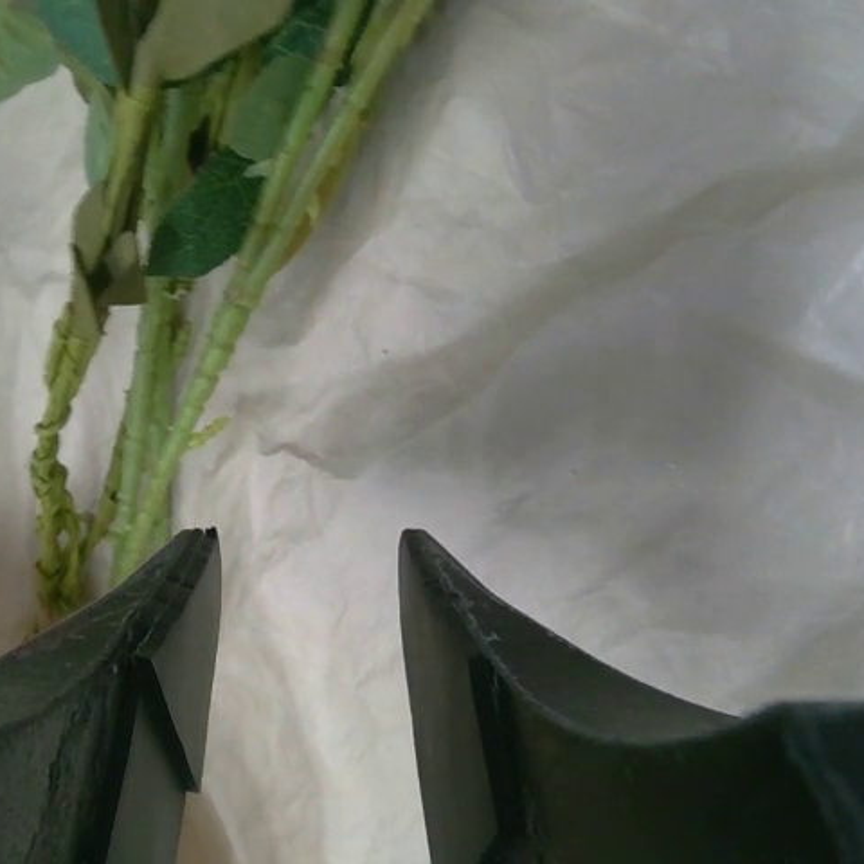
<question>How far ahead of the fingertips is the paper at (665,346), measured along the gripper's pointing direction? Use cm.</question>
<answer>2.1 cm</answer>
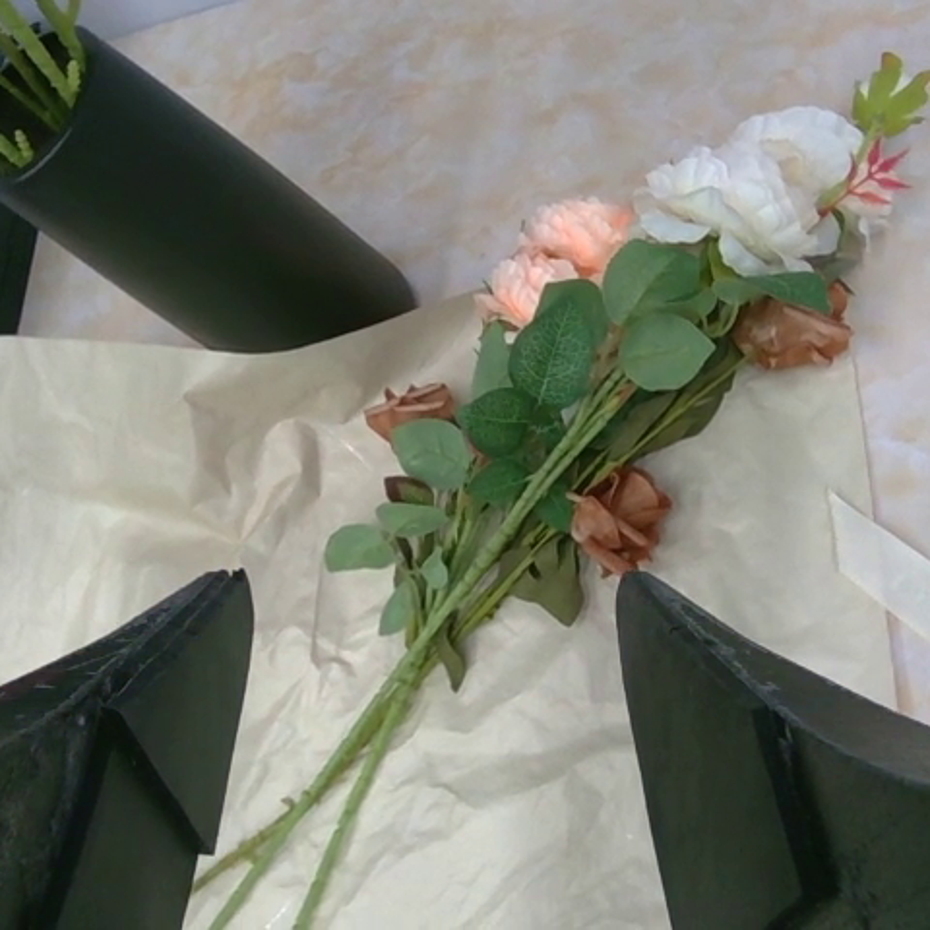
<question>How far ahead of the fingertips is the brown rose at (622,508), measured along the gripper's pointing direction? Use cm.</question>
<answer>13.6 cm</answer>
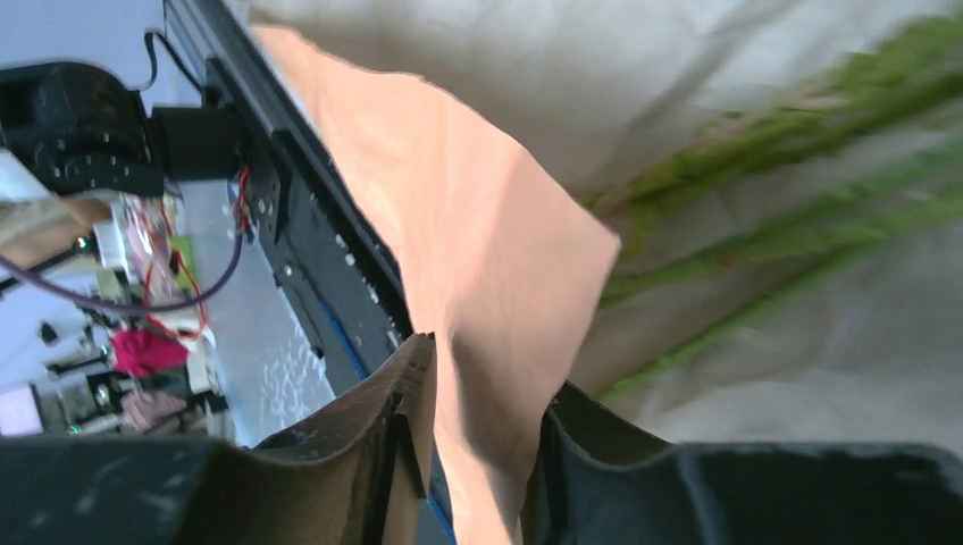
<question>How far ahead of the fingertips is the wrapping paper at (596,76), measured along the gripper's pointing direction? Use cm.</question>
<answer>6.1 cm</answer>
